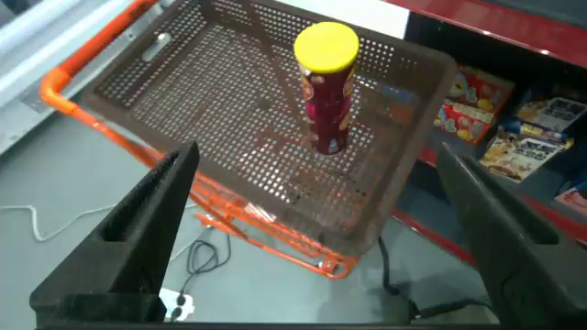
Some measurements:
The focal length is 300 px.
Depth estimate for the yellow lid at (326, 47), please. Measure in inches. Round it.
14 in
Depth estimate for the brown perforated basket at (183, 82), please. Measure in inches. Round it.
25 in
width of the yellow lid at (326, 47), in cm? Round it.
7 cm
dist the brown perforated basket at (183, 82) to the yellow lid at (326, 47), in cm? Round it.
39 cm
